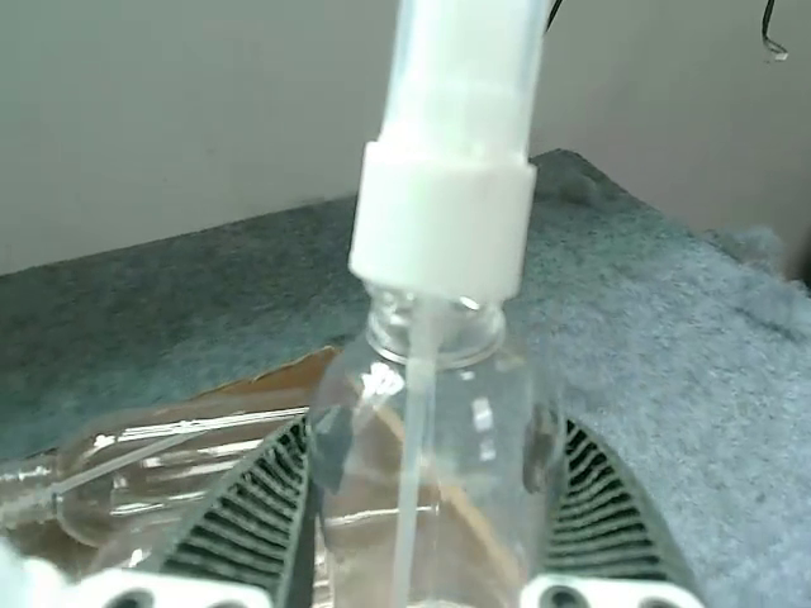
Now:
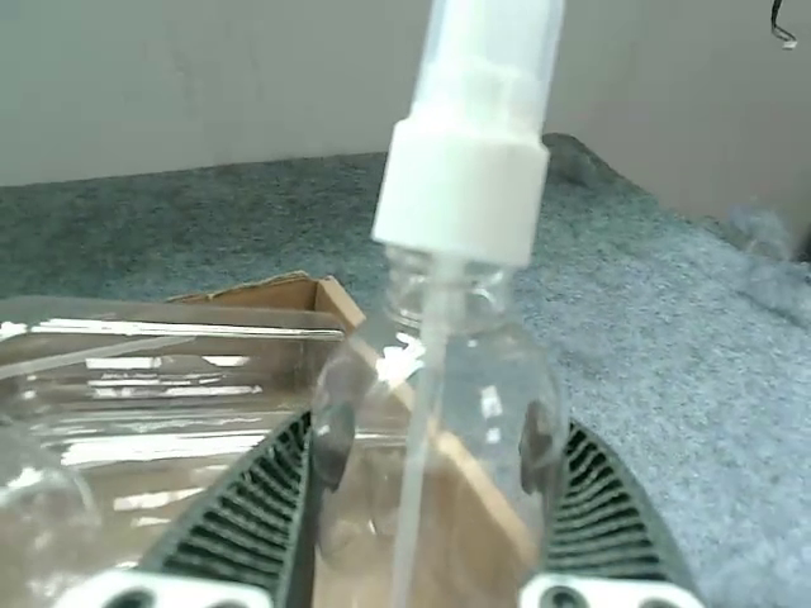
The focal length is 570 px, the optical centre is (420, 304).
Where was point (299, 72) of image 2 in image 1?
[312, 129]
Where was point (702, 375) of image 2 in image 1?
[697, 399]
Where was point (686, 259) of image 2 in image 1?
[685, 276]
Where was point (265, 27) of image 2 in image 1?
[278, 94]
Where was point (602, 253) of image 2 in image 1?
[604, 278]
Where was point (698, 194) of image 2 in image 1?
[710, 184]
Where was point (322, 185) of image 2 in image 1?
[341, 231]
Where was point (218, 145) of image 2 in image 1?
[244, 201]
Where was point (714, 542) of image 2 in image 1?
[701, 562]
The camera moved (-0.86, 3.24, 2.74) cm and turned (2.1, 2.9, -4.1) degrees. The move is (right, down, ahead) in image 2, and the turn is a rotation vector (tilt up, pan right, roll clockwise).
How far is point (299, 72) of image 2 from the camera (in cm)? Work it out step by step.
Same point in image 1: (312, 129)
Lens distortion: small
With the camera's turn undone = (312, 129) rotated by (-2.1, -2.9, 4.1) degrees = (295, 142)
Disparity in y = 142 − 72 = 70 px
Pixels from centre = 142 − 304 = -162 px
Depth = (focal length × move down − pixels from centre × move ahead) / disparity = (570 × 3.24 − (-162) × 2.74) / 70 = (1846.8 − (-443.88)) / 70 = 2290.68 / 70 = 32.7 cm
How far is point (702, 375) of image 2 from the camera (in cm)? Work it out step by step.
Same point in image 1: (697, 399)
Lens distortion: small
With the camera's turn undone = (697, 399) rotated by (-2.1, -2.9, 4.1) degrees = (656, 437)
Disparity in y = 437 − 375 = 62 px
Pixels from centre = 437 − 304 = 133 px
Depth = (focal length × move down − pixels from centre × move ahead) / disparity = (570 × 3.24 − 133 × 2.74) / 62 = (1846.8 − 364.42) / 62 = 1482.38 / 62 = 23.9 cm
